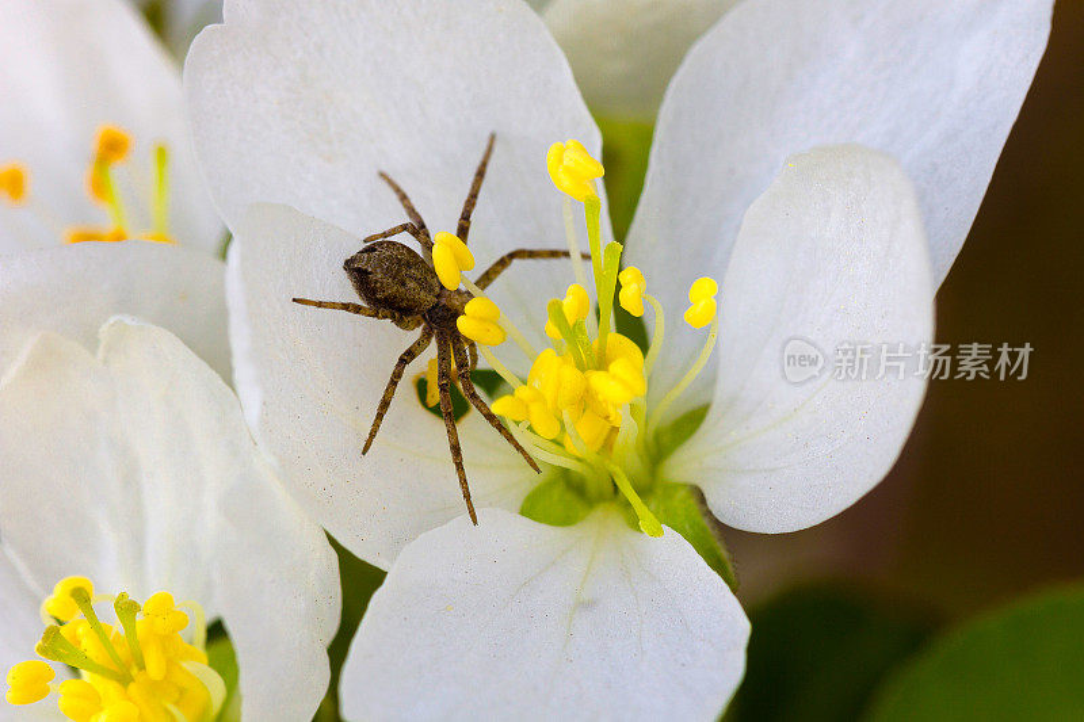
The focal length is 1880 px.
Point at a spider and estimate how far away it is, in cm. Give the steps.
Position in the image: (428, 309)
Opposite edges: (385, 174), (474, 523)
Size in pixels = sqrt((474 - 385)**2 + (523 - 174)**2) = 360 px
Real size ~ 1.2 cm
Distance from the camera = focal length * real size / size in pixels = 1880 * 1.2 / 360 = 6.3 cm
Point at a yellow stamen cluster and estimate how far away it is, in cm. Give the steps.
Position in the image: (583, 355)
Opposite edges: (550, 146), (645, 531)
Size in pixels = sqrt((645 - 550)**2 + (531 - 146)**2) = 397 px
Real size ~ 1.3 cm
Distance from the camera = focal length * real size / size in pixels = 1880 * 1.3 / 397 = 6.2 cm
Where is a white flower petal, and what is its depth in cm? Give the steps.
Position in the image: (823, 301)
Opposite edges: (763, 531), (866, 149)
Size in pixels = sqrt((866 - 763)**2 + (531 - 149)**2) = 396 px
Real size ~ 1.2 cm
Distance from the camera = focal length * real size / size in pixels = 1880 * 1.2 / 396 = 5.7 cm
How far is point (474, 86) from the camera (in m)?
0.065
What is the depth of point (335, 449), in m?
0.058
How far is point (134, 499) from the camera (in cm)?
6.3
